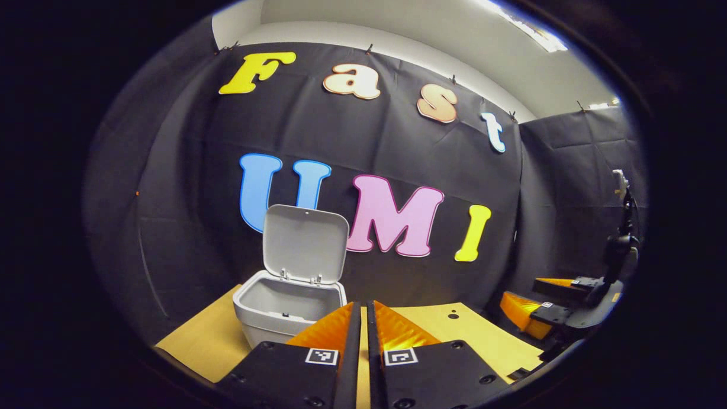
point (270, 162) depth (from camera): 59 cm
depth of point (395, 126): 67 cm
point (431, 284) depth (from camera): 74 cm
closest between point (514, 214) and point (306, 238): Point (306, 238)
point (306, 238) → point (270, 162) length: 37 cm
